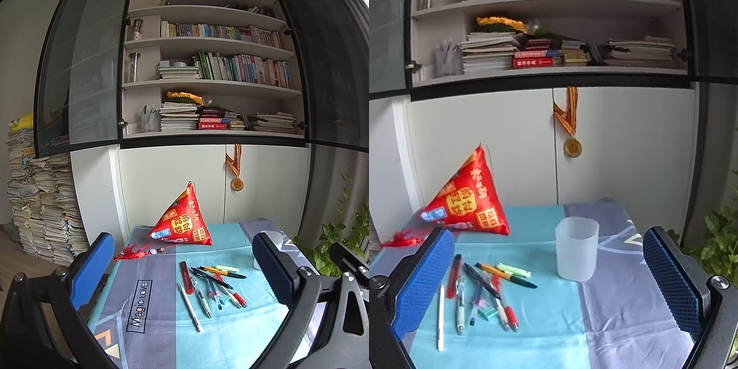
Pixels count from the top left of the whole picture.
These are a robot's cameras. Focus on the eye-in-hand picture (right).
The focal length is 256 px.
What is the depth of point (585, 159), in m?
0.859
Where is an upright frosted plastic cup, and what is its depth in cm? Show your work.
Location: (577, 250)
Edge pixels: (555, 248), (597, 250)
Apparent size = sqrt((597 - 555)**2 + (250 - 248)**2) = 42 px
True size ~ 6.7 cm
Depth = focal length * true size / apparent size = 256 * 6.7 / 42 = 40.8 cm
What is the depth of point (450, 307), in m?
0.340
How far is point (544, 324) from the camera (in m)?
0.315
